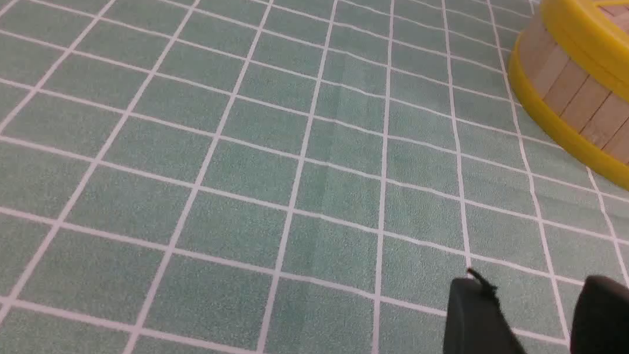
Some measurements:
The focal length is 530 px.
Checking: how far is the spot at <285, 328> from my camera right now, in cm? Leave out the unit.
21.5
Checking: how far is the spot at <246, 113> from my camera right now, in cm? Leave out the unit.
30.1
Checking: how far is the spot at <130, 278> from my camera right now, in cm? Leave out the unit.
21.3
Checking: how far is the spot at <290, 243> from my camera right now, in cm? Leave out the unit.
24.4
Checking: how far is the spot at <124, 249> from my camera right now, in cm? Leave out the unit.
22.2
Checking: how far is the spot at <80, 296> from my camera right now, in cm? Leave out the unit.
20.3
